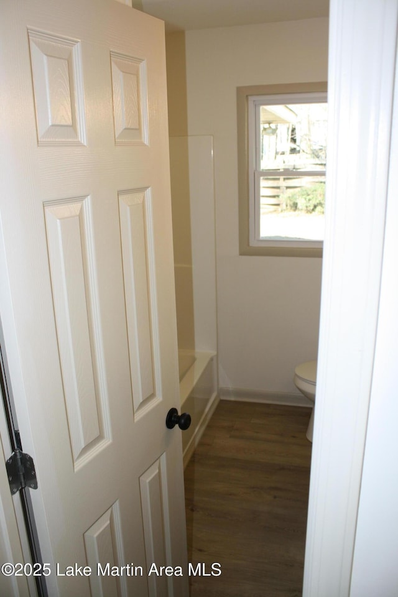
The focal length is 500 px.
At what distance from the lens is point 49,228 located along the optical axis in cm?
111

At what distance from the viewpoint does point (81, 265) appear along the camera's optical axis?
1.22 m

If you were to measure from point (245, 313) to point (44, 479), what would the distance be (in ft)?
8.46

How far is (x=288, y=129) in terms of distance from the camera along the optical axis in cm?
336

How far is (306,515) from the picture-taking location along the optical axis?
257cm

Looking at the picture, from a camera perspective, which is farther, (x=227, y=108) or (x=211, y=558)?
(x=227, y=108)

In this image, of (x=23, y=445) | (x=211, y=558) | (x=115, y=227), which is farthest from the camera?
(x=211, y=558)

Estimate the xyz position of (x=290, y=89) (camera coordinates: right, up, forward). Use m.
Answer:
(0.59, 1.34, 3.18)

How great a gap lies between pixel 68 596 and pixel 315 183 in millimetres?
2868

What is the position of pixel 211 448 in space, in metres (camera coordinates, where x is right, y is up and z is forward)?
(0.08, -0.97, 3.22)

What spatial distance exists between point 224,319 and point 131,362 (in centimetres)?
223

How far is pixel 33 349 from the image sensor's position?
1083 mm

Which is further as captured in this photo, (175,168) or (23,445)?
(175,168)

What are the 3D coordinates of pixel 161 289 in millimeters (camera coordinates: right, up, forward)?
(-122, 29, 1607)

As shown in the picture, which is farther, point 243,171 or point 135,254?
point 243,171

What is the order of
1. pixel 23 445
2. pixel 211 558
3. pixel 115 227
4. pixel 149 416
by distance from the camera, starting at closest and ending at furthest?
pixel 23 445 < pixel 115 227 < pixel 149 416 < pixel 211 558

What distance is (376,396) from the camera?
0.80 meters

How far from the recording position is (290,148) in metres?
3.40

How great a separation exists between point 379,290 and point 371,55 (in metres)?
0.33

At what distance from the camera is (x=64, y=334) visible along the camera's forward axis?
1.18 m

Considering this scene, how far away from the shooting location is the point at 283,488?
2.80 m

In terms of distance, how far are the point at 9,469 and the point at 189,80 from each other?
2900mm

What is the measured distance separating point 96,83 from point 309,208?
2.46 meters
